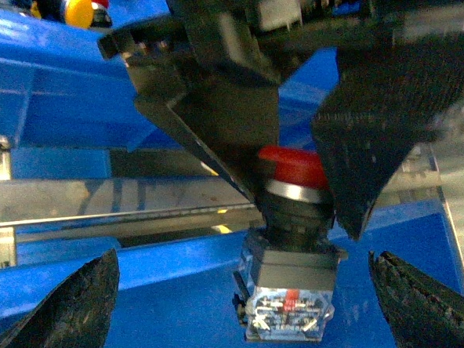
Query: Find the depth of the red cap seen at <299, 168>.
(A) 0.01 meters (B) 0.03 meters (C) 0.11 meters (D) 0.06 meters
Result: C
Query: How far is the yellow button seen at <79, 13> displaced sideways from the gripper fingers?
(A) left 0.14 meters (B) right 0.14 meters
Result: A
Query: how far should the hand go to the side and up or down to be in front of the red cap seen at <299, 168>
(A) left 0.02 meters, up 0.02 meters (B) left 0.02 meters, down 0.02 meters (C) right 0.02 meters, up 0.02 meters (D) right 0.02 meters, down 0.02 meters
Result: C
